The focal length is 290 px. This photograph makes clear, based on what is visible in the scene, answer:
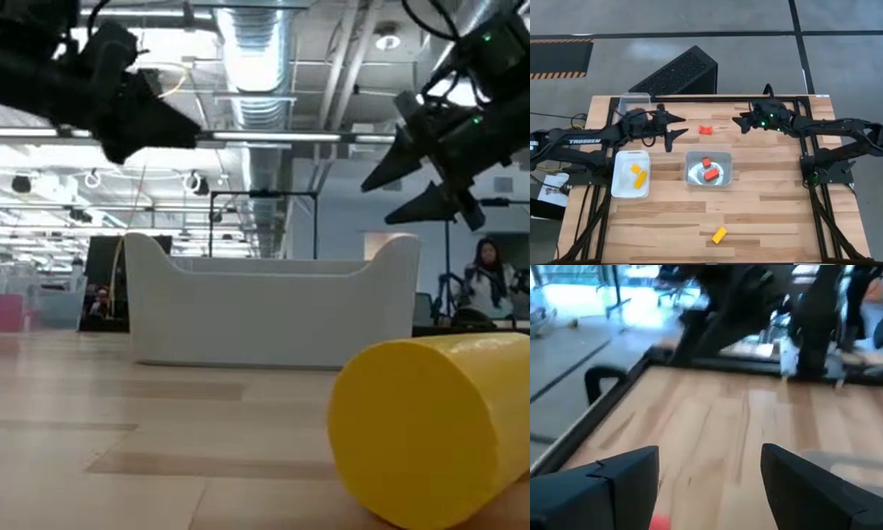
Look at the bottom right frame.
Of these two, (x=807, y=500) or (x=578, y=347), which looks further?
(x=578, y=347)

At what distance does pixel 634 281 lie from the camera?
4448 mm

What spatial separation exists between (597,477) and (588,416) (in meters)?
0.453

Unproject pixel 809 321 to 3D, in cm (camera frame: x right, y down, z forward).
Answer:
(19.4, -14.5, 57.4)

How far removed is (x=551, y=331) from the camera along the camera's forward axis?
3459 millimetres

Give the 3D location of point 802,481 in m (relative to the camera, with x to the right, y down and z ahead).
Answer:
(0.024, 0.022, 0.076)

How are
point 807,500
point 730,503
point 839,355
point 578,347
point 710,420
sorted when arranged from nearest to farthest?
point 807,500 < point 730,503 < point 710,420 < point 839,355 < point 578,347

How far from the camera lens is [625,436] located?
46.0 cm

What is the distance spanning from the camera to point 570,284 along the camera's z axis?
15.466 feet

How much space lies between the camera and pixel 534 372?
253.1 cm

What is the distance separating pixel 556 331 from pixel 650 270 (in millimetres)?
1666

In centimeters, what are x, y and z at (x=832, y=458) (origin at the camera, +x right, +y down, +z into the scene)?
(13.3, 6.4, 31.6)

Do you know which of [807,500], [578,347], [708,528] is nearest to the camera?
[807,500]

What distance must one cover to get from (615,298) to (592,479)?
4.864 m

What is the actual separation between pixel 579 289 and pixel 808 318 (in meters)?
5.155

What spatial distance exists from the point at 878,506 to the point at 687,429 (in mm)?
424

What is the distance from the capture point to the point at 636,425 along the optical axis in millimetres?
485

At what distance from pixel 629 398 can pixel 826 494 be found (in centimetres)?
52.4

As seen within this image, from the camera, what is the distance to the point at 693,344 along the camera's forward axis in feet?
1.143

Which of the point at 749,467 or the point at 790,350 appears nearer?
the point at 749,467

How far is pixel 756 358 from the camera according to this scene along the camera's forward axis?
0.694m

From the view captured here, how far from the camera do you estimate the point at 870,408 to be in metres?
0.548

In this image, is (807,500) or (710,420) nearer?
(807,500)
